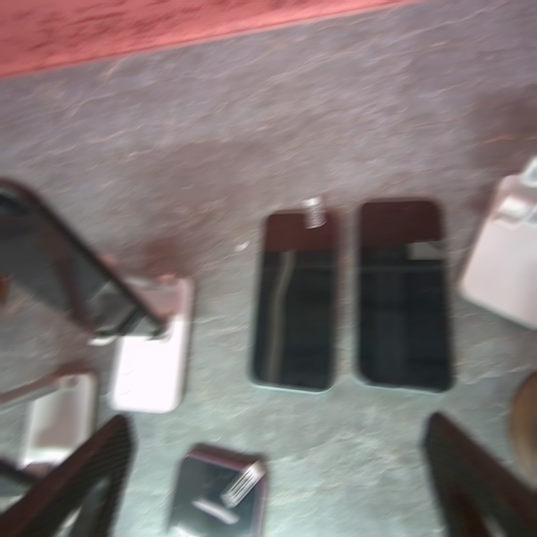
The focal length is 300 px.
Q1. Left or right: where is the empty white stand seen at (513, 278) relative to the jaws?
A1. right

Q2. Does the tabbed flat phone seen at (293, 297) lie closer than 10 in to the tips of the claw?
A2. Yes

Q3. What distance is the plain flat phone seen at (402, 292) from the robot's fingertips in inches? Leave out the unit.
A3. 7.2

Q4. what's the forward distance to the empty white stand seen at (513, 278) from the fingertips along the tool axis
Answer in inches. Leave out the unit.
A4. 5.3

